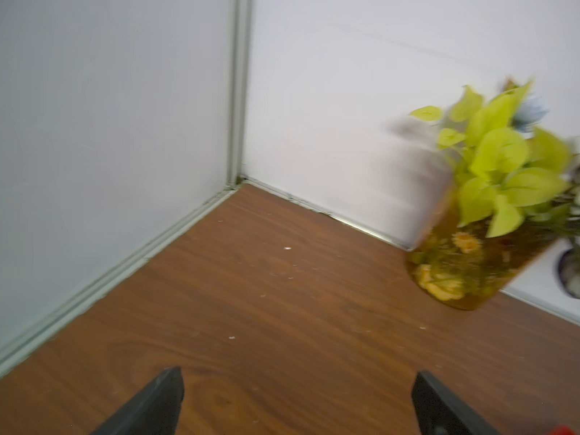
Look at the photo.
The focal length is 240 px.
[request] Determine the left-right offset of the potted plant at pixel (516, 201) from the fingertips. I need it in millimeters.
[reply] Right by 224 mm
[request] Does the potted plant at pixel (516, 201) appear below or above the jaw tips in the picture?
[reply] Above
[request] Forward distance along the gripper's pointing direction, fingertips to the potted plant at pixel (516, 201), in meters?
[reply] 0.172 m
